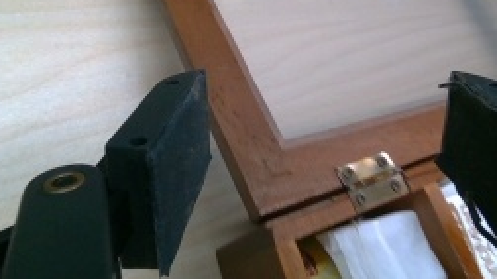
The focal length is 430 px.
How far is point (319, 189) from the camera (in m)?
0.134
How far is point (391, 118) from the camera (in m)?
0.169
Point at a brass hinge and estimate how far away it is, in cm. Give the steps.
Location: (372, 175)
Edges: (364, 160), (383, 203)
Apparent size = √((383 − 364)² + (203 − 160)²) = 47 px
Real size ≈ 1.5 cm
Depth = focal length × real size ÷ apparent size = 430 × 1.5 ÷ 47 = 13.7 cm
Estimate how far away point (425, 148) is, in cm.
16.2
